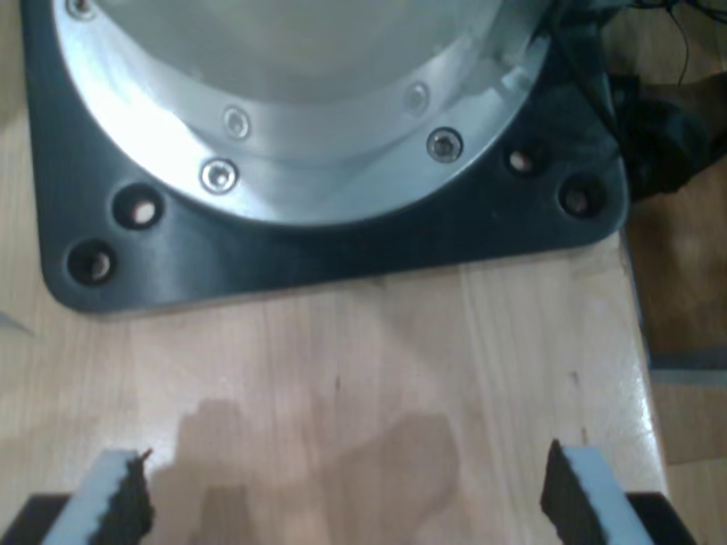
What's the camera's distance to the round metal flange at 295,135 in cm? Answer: 15.6
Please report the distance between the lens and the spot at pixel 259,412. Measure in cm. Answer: 17.2
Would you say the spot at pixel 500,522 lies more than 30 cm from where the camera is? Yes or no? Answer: No
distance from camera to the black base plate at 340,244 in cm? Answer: 17.3
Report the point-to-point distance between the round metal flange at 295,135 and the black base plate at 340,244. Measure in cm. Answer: 3.1
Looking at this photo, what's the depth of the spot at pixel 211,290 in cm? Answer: 17.1
